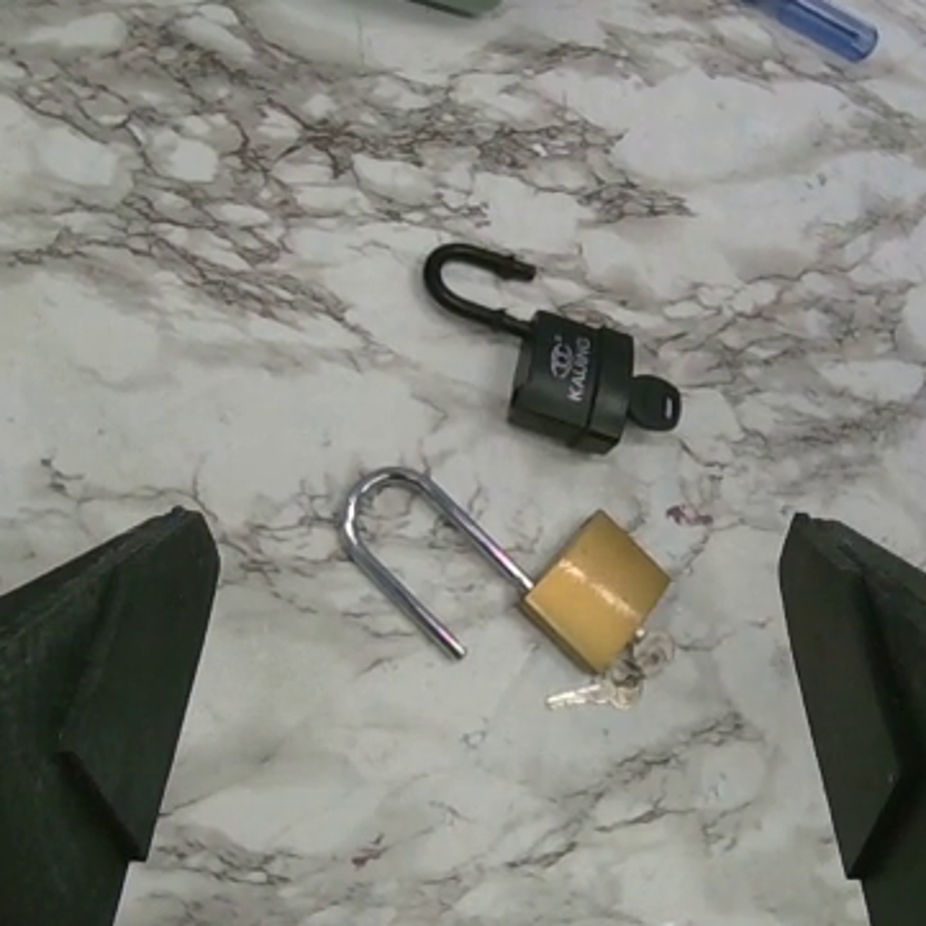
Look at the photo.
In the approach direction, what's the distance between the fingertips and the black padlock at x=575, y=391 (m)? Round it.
Approximately 0.21 meters.

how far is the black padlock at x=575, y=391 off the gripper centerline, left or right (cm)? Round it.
Should be 2 centimeters to the right.

